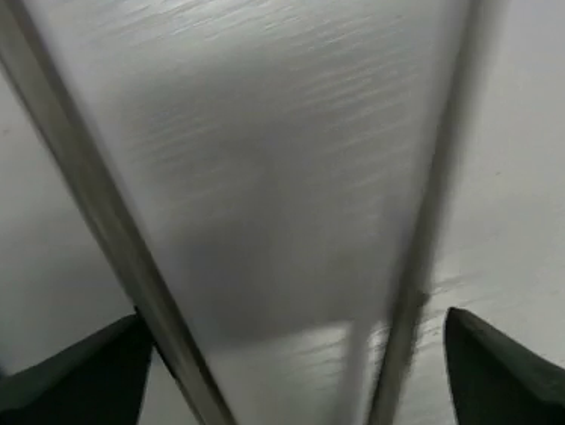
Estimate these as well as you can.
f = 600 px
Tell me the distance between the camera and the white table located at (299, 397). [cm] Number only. 16.3
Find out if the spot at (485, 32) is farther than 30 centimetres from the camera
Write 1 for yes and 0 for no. 0
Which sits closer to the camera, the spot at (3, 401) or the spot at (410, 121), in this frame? spot at (3, 401)
